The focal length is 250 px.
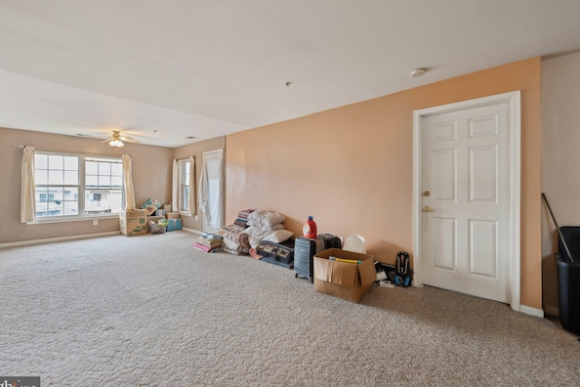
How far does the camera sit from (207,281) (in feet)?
10.2

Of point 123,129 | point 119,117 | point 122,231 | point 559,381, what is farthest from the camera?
point 122,231

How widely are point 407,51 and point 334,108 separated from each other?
158cm

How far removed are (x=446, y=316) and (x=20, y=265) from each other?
5.75 meters

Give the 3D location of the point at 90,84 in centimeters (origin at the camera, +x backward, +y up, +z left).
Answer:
(-275, 125, 230)

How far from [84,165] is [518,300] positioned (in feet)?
26.8

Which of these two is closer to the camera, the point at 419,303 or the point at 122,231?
the point at 419,303

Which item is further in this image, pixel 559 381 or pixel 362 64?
pixel 362 64

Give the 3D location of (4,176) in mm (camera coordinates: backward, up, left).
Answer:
(-4851, 350, 5806)

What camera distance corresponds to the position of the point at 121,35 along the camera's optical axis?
6.26 feet

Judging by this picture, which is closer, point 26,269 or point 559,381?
point 559,381

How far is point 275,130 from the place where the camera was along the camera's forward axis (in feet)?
15.1

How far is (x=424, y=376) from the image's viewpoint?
5.20ft

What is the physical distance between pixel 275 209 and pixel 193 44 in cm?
304

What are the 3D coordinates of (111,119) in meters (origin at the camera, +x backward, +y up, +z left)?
(-4.35, 1.34, 3.23)

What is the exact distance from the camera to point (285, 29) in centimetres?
187

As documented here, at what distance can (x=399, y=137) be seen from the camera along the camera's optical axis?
121 inches

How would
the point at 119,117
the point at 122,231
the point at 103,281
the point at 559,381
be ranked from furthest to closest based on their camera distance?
the point at 122,231 > the point at 119,117 > the point at 103,281 > the point at 559,381

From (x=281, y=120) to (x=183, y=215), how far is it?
435 cm

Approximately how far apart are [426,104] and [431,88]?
0.18m

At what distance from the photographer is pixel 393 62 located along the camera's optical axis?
237 centimetres

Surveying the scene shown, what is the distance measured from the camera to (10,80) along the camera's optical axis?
2691mm

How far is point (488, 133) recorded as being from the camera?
2577 millimetres
